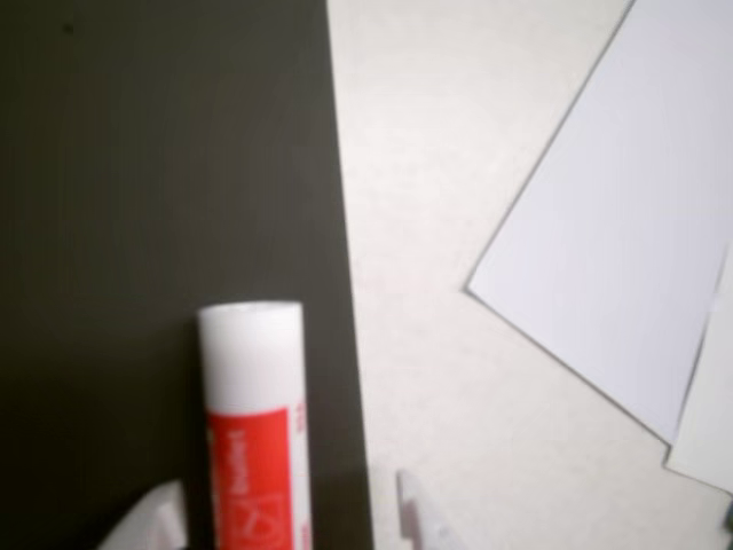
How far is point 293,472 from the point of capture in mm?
65

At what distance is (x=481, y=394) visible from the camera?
0.09m

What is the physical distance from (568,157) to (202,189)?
0.08m

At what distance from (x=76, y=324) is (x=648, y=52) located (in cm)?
13.6

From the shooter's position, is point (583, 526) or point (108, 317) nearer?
point (108, 317)

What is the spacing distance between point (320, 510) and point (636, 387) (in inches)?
3.38

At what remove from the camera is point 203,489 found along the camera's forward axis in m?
0.08

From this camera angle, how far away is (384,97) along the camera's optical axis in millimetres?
81

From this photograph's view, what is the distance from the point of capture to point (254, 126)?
2.91 inches

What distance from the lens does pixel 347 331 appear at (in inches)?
3.24

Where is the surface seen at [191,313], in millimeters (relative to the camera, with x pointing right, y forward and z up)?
(-32, 75, -6)

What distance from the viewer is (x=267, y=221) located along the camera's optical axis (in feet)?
0.25

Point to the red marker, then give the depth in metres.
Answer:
(253, 423), 0.062 metres

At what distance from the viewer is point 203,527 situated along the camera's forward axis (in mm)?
79

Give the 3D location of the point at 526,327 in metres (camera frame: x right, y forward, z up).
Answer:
(0.038, 0.094, -0.011)

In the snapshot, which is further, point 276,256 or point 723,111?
point 723,111

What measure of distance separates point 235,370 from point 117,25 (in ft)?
0.20

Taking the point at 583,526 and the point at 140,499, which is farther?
the point at 583,526
